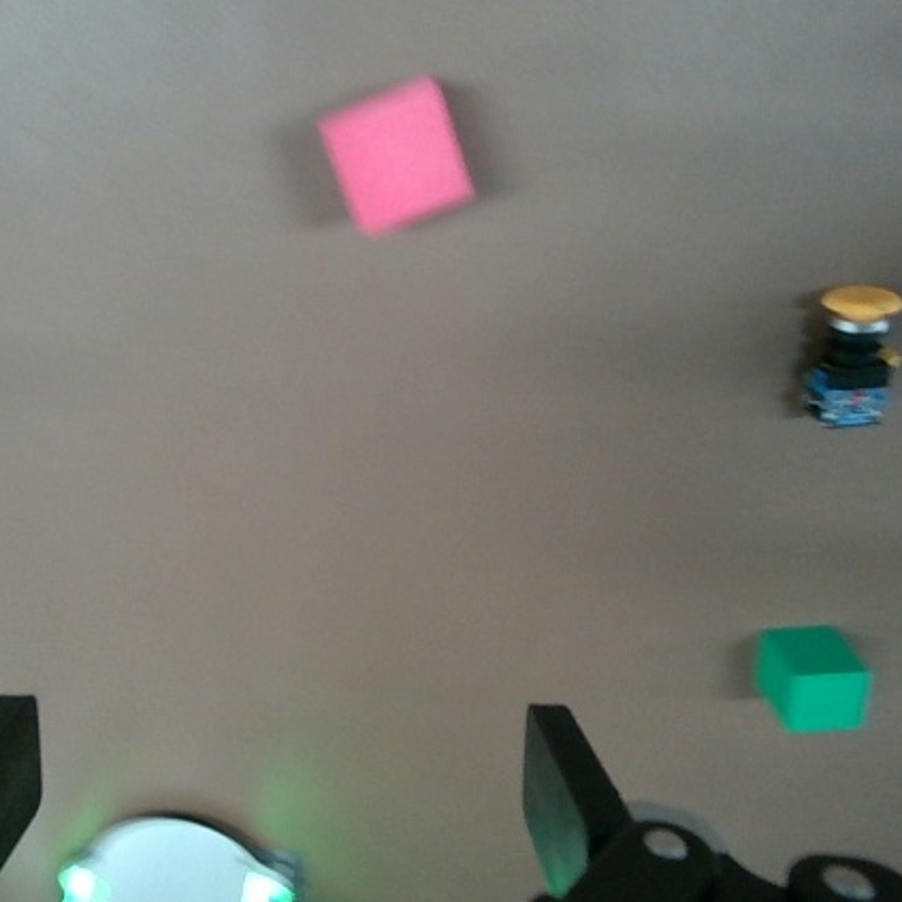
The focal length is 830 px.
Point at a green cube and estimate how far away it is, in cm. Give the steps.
Location: (813, 677)
Opposite edges: (813, 627), (813, 730)
Apparent size = 730 - 627 = 103 px
True size ≈ 6.9 cm
Distance = focal length × true size / apparent size = 830 × 6.9 / 103 = 55.6 cm
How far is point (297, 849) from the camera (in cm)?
69.4
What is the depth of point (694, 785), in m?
0.649
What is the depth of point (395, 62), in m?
0.447
